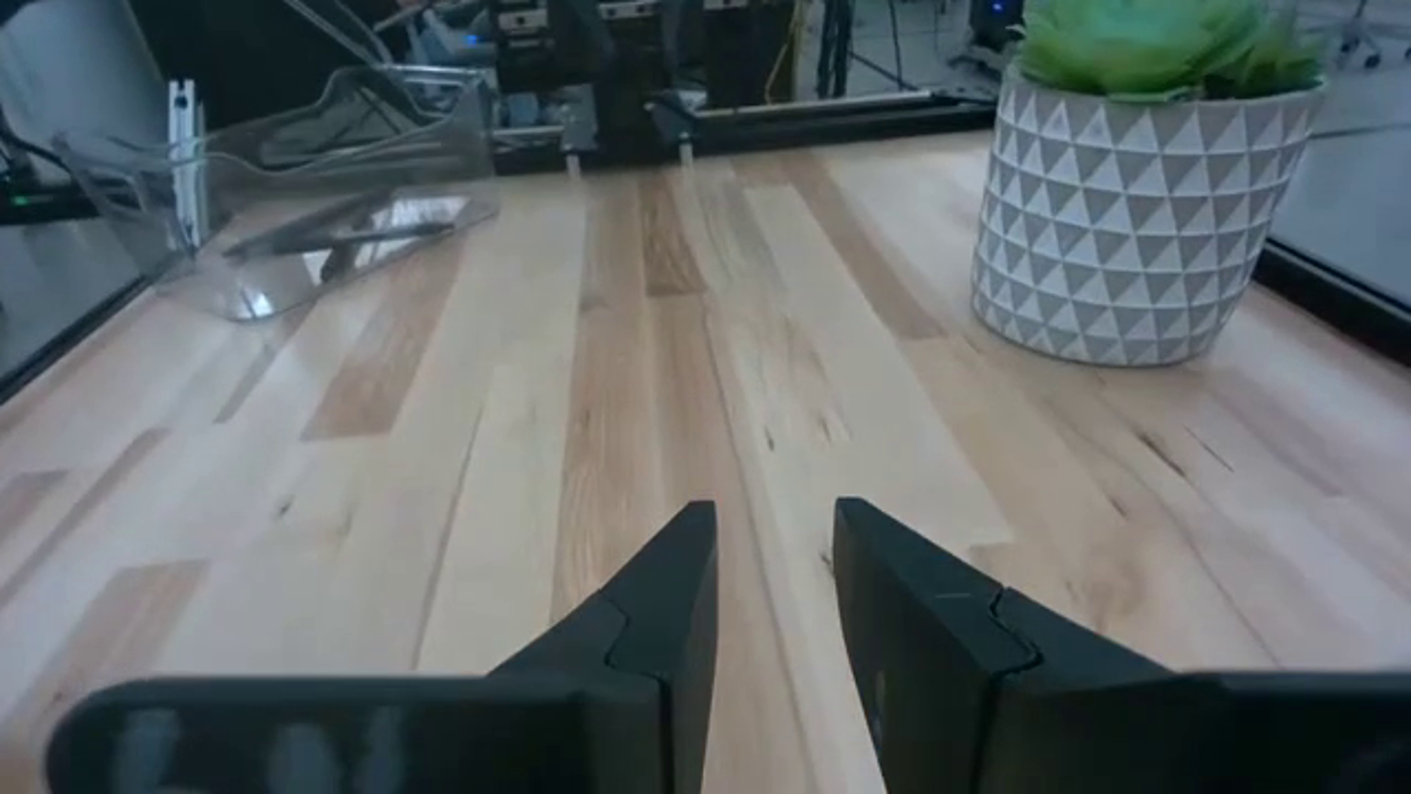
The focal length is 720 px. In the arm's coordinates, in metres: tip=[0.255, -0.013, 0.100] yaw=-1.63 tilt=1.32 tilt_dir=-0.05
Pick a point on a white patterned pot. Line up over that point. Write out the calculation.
White patterned pot: at (1134, 188)
Going straight down, the gripper lands: below the image
Error right in the image ≈ 0.171 m
Error up in the image ≈ 0.226 m
Image right, in the arm's axes = (cos(yaw), sin(yaw)) = (cos(-1.63), sin(-1.63)) = (-0.059, -0.998)
Image up, in the arm's axes = (-sin(yaw), cos(yaw)) = (0.998, -0.059)
Move = error right * image right + error up * image up = 0.171 * (-0.059, -0.998) + 0.226 * (0.998, -0.059) = (0.215, -0.184) m
New position = tip + move = (0.255, -0.013) + (0.215, -0.184) = (0.470, -0.197) m
Distance to move = sqrt(0.215^2 + (-0.184)^2) = 0.283 m
Lined up already (within 0.02 m)? 0.283 >= 0.02, so no
